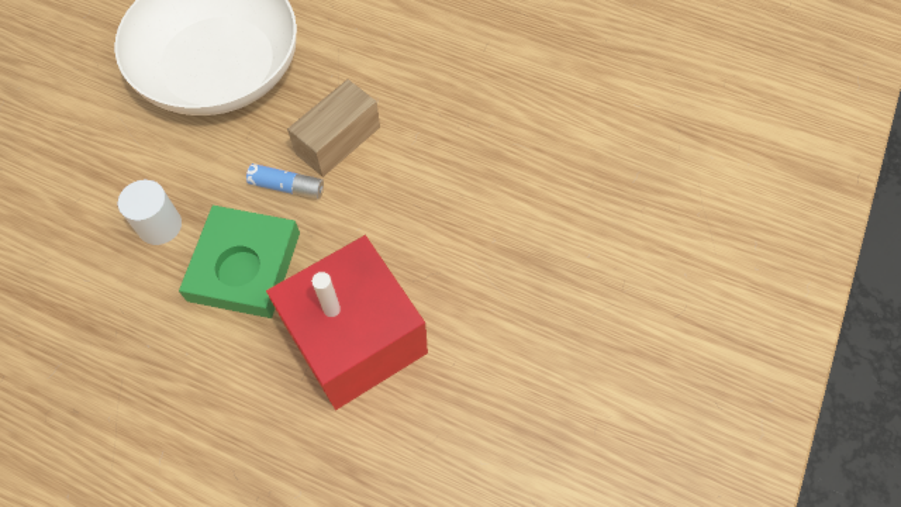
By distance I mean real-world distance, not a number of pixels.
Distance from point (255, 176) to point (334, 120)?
~6.5 cm.

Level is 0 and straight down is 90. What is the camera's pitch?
~64°.

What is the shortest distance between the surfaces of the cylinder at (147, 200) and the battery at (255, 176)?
~4.9 cm.

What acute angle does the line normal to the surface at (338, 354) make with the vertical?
~0°.

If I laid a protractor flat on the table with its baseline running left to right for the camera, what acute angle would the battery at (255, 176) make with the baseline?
~14°.

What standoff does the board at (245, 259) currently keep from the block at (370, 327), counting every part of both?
~0.9 cm.

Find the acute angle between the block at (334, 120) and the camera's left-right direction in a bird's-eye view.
~48°.

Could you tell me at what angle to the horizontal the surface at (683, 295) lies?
~0°.

